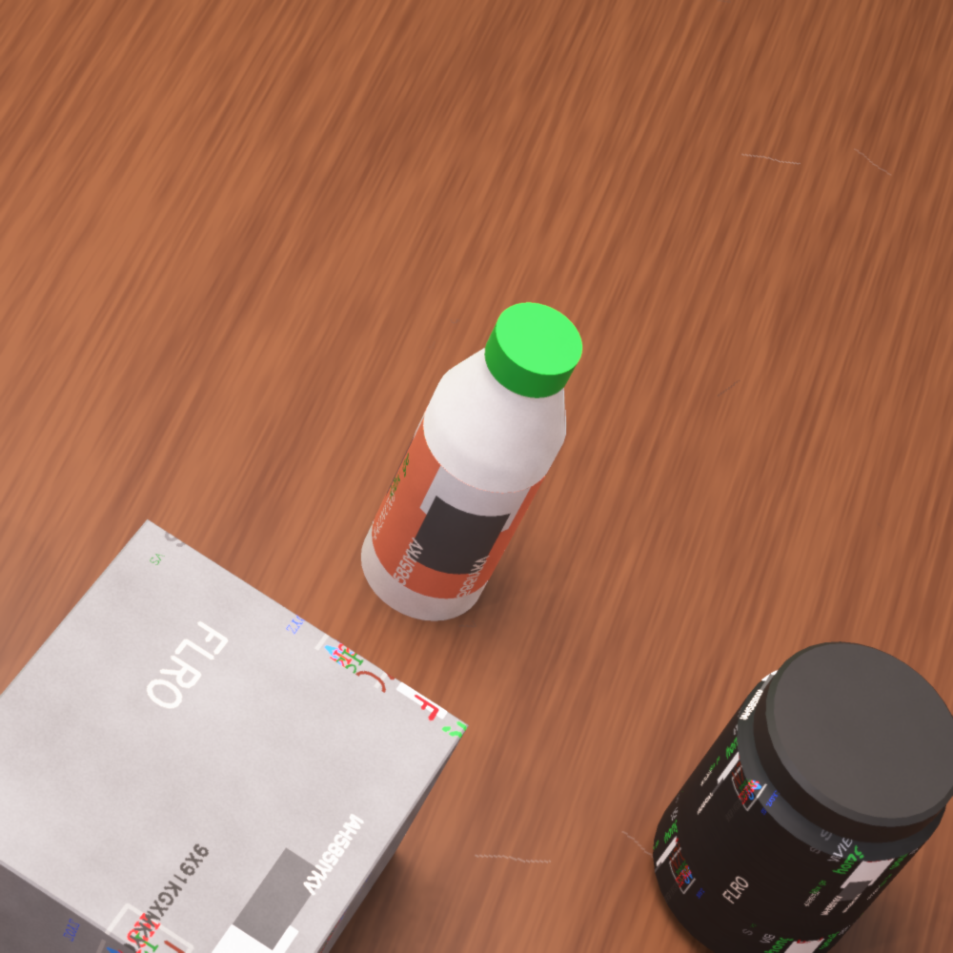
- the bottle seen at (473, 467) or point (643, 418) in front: the bottle seen at (473, 467)
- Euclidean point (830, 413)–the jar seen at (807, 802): 279 millimeters
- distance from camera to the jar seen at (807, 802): 887 millimeters
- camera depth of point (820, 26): 1270 millimeters
